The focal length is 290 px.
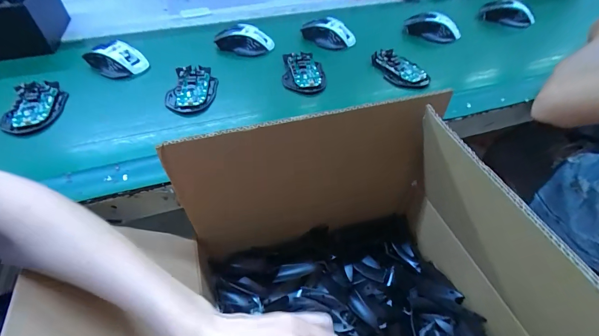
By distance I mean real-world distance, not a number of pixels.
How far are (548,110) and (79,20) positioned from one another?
103.1cm

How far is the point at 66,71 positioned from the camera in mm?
552

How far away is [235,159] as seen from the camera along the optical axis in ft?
1.818

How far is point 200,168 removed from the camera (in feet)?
1.845

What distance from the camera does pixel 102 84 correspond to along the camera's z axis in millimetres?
524

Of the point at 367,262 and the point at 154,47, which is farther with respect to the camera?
the point at 154,47

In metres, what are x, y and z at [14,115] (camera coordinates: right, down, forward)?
(-0.424, -0.079, 0.432)

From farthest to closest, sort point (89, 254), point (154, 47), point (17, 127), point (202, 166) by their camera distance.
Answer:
point (154, 47), point (202, 166), point (17, 127), point (89, 254)

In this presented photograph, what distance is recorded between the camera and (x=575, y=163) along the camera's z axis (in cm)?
59.4

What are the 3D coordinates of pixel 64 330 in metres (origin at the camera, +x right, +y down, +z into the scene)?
(-0.195, 0.135, 0.241)

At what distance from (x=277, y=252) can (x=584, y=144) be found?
68.9cm

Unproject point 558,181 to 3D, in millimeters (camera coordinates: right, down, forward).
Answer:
(546, 29, 612)

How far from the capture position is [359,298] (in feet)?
1.451

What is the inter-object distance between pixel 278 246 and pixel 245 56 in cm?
37.0

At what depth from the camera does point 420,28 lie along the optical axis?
589 mm

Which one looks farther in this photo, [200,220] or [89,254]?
[200,220]

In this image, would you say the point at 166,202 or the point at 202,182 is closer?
the point at 166,202

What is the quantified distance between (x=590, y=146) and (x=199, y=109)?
2.592ft

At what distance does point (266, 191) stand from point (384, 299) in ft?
0.975

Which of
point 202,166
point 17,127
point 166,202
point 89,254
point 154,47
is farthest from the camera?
point 154,47

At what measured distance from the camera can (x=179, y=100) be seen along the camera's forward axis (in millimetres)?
460

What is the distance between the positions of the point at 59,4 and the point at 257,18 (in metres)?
0.476

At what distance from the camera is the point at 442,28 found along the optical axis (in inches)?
22.59
